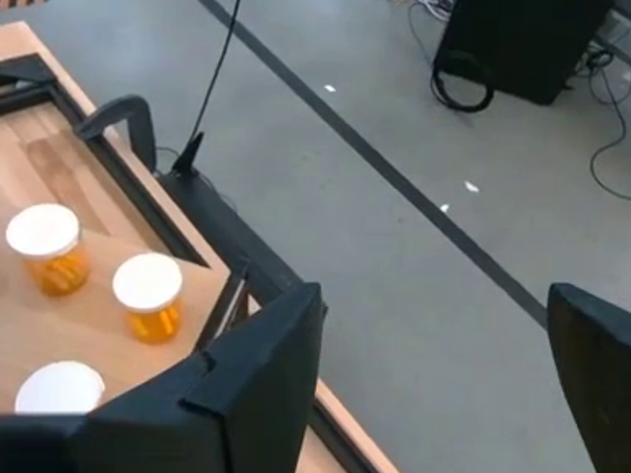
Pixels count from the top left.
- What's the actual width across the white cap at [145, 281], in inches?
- 1.8 in
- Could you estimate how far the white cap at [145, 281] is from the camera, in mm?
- 372 mm
